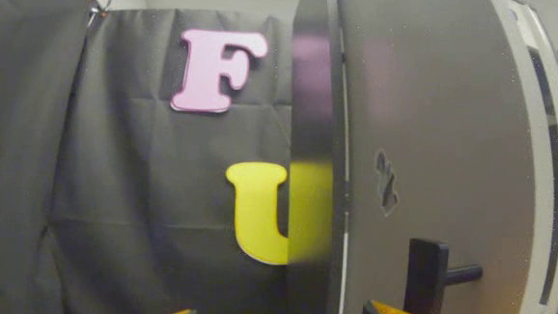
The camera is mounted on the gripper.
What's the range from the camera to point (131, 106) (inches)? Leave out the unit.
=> 34.0
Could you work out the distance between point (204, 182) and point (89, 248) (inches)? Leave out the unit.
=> 16.0
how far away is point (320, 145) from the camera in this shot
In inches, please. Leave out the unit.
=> 17.4
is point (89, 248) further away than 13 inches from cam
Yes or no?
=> yes
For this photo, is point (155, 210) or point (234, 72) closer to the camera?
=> point (155, 210)
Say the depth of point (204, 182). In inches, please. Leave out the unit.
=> 34.0
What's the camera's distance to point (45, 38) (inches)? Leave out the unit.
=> 25.1
